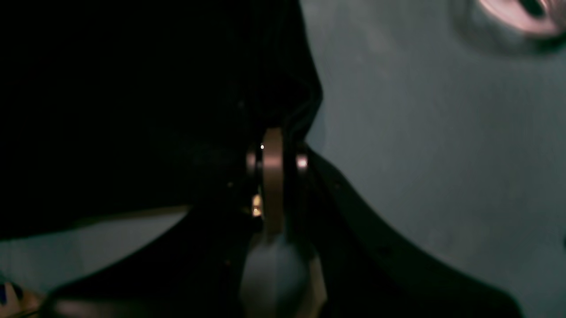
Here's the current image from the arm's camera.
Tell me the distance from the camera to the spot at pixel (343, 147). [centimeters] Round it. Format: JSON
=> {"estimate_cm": 12}
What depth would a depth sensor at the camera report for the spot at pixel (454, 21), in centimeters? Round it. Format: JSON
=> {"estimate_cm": 10}
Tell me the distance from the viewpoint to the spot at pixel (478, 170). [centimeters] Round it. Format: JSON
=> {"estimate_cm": 10}
